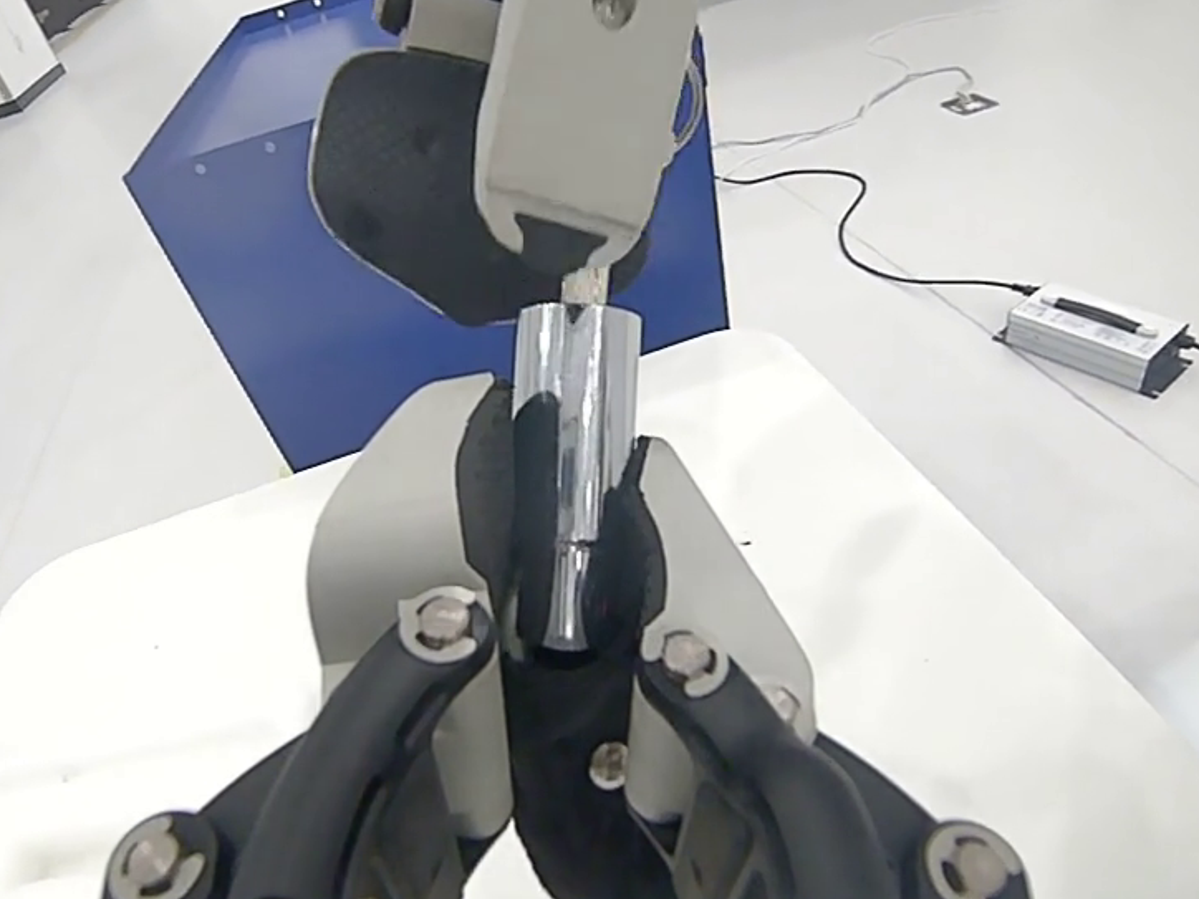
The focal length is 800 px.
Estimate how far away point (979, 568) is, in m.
0.407
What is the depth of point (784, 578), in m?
0.429
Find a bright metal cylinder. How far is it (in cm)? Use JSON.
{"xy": [573, 358], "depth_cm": 11.3}
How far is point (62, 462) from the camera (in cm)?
184.4
